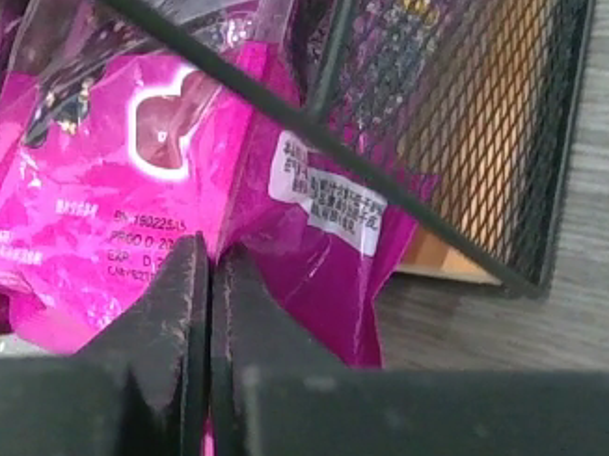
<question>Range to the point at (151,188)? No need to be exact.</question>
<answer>15 centimetres</answer>
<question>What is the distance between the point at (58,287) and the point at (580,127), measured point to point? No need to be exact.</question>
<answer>13 centimetres</answer>
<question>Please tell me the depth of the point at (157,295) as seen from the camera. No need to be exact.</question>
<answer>11 centimetres</answer>
